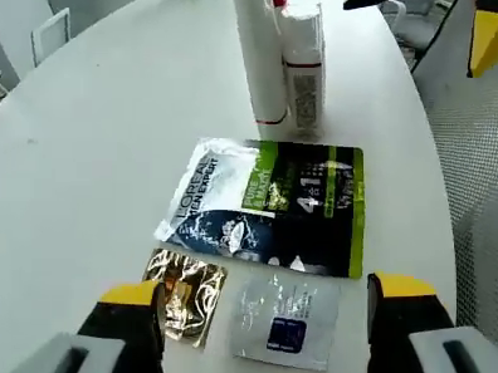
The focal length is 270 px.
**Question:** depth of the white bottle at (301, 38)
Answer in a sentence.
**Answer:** The camera is 7.0 inches from the white bottle at (301, 38).

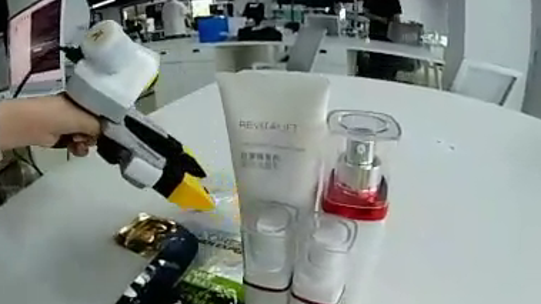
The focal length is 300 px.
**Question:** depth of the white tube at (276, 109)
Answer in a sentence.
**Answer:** The camera is 5.8 inches from the white tube at (276, 109).

